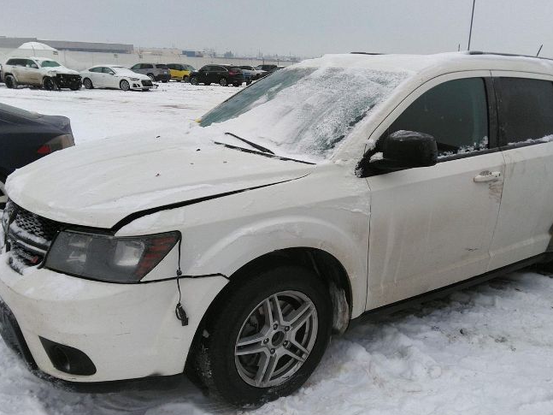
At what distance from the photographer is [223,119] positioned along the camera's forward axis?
3647mm

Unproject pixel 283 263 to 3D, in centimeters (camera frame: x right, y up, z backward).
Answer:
(4, -28, -257)

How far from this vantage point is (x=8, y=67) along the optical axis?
26492mm

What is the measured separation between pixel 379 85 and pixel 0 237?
7.57ft

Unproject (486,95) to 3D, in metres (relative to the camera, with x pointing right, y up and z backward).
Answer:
(1.40, 0.74, -3.38)

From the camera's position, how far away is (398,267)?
9.80 feet

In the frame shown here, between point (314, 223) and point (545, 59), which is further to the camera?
point (545, 59)

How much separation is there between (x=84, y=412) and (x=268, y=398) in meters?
0.94

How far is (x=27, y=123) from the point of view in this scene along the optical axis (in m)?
5.36

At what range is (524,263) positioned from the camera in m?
3.80

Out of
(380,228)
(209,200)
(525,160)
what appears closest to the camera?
(209,200)

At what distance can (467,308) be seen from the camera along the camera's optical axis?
3.77 metres

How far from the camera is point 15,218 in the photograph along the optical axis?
272cm

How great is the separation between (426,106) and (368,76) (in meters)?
0.41

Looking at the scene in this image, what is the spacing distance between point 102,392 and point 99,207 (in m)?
0.83

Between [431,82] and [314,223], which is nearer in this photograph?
[314,223]

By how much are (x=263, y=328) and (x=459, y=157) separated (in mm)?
1622

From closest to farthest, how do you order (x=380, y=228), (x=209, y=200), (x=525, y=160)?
(x=209, y=200), (x=380, y=228), (x=525, y=160)

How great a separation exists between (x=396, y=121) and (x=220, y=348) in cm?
156

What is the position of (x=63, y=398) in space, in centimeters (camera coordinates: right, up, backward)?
(-112, -100, -272)

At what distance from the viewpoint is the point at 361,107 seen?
9.69 ft

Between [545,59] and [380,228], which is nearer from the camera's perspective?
[380,228]

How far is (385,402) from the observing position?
268 cm
